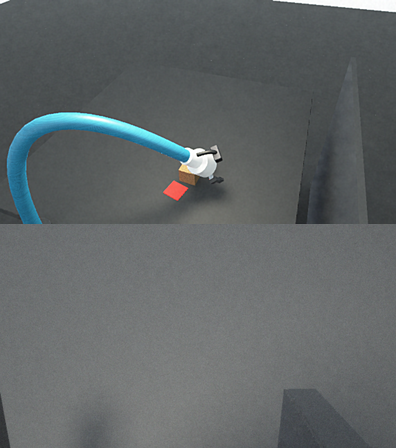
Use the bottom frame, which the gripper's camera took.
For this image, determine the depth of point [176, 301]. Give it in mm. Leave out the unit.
176
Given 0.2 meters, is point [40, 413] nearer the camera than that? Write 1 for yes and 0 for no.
1
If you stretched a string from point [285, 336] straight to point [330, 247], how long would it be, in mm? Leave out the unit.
46
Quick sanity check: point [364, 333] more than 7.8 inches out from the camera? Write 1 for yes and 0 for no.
0
